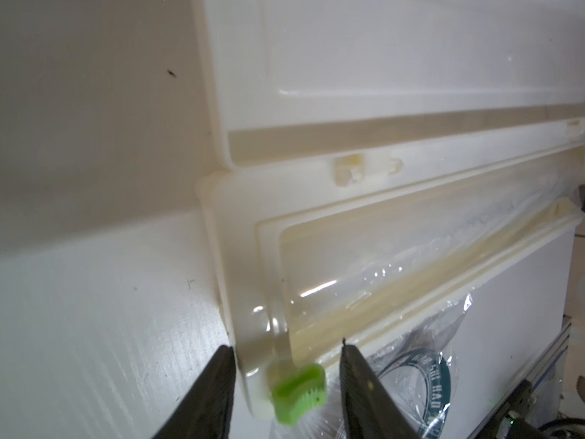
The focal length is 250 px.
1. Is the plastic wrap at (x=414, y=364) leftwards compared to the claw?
No.
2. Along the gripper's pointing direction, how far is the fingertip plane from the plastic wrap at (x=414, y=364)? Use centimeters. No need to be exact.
Approx. 11 cm.
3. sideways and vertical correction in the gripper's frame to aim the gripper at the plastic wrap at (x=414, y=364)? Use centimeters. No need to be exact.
Right by 14 cm and down by 17 cm.
